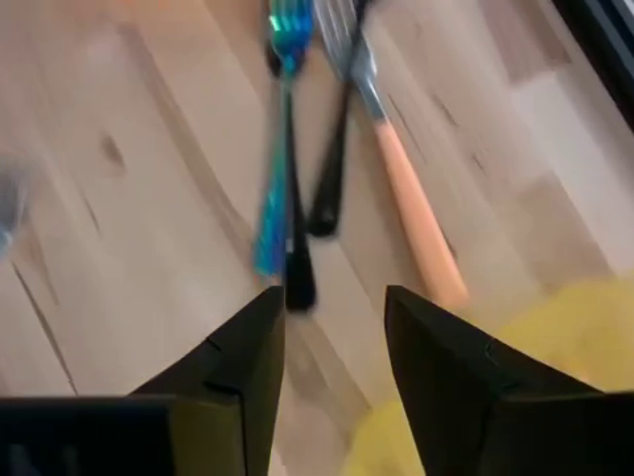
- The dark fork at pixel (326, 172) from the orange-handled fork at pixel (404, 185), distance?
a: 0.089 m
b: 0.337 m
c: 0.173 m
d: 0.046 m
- d
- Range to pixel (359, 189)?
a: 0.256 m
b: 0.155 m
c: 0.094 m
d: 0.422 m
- a
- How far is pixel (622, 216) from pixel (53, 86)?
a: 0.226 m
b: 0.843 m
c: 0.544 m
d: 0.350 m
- d
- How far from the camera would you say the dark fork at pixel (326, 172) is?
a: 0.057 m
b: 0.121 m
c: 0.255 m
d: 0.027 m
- c
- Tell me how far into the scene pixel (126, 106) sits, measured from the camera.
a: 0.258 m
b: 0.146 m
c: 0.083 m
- a
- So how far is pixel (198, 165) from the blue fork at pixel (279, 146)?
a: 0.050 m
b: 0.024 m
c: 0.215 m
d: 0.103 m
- a
